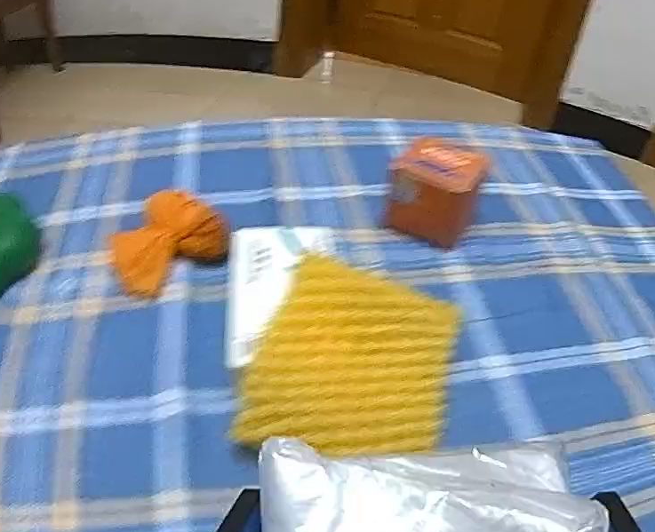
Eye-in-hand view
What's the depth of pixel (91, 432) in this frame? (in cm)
21.3
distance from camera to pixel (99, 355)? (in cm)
24.4
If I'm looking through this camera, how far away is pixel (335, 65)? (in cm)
199.9
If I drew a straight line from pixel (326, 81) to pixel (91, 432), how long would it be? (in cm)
182.1
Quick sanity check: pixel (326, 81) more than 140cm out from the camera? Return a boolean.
true
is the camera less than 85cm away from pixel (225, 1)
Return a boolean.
false
